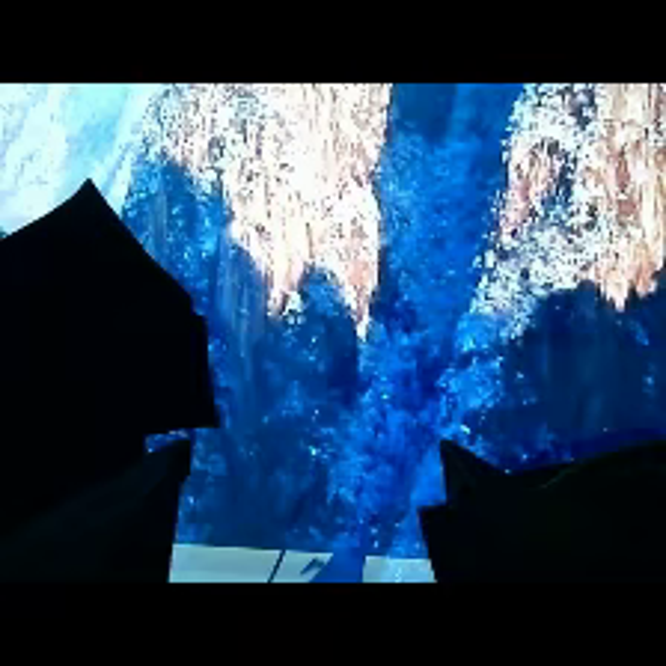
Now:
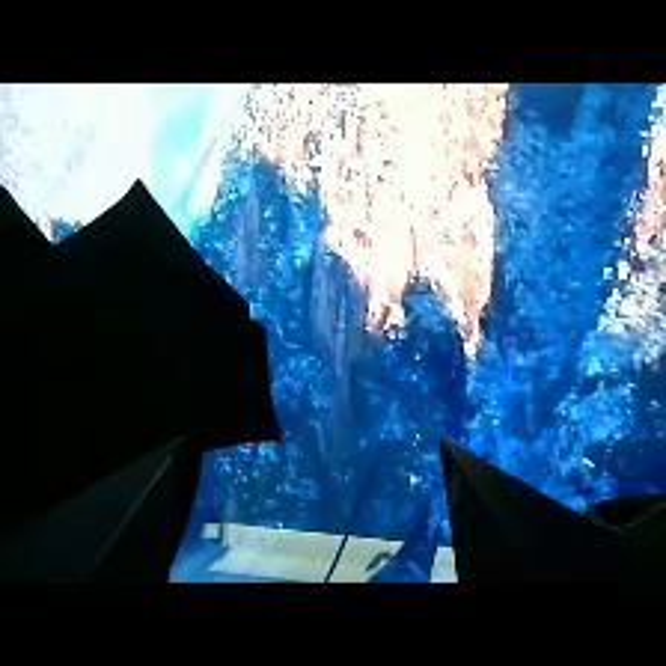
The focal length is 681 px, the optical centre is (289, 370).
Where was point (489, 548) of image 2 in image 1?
on the gripper
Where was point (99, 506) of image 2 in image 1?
on the gripper
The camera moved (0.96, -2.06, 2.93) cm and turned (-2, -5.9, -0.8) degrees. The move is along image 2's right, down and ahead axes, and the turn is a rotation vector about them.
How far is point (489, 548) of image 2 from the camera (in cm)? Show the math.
Same point in image 1: it moves with the camera, so can't triangulate
Depth ≈ 13.7 cm
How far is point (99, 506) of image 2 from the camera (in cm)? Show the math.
Same point in image 1: it moves with the camera, so can't triangulate
Depth ≈ 12.5 cm
